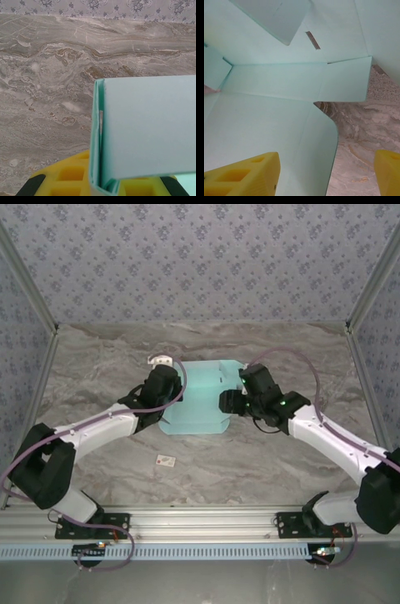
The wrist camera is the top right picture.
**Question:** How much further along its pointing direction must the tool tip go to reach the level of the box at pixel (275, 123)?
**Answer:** About 0.048 meters

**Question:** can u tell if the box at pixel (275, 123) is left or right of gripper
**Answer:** Left

